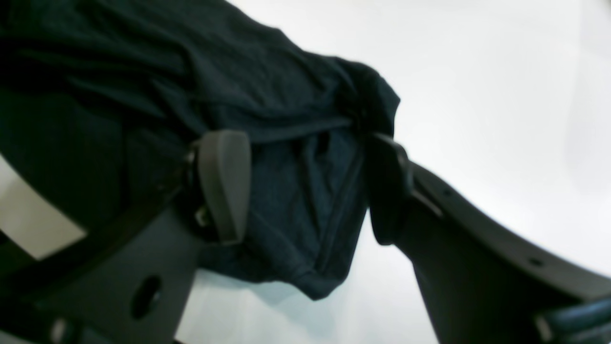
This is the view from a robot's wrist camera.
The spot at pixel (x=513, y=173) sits 21.6cm from the camera.
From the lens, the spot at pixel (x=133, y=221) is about 6.6cm away.
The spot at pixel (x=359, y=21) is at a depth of 21.6cm.
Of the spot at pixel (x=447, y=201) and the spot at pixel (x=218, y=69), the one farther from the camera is the spot at pixel (x=218, y=69).
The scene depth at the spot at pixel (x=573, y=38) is 25.7cm.
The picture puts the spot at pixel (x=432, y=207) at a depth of 7.2cm.
